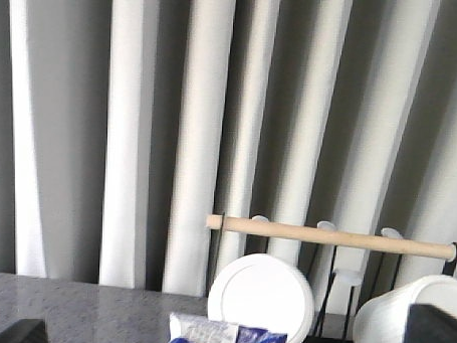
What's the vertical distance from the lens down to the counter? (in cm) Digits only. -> 36.0
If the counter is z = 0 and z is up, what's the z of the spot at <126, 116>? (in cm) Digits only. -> 22.9
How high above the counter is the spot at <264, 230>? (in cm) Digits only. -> 17.1
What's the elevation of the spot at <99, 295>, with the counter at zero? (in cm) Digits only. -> 0.0
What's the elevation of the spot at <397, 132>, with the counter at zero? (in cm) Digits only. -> 25.1
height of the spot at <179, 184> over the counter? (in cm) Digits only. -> 15.7
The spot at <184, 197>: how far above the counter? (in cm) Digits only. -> 14.4
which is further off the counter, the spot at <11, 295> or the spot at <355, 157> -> spot at <355, 157>
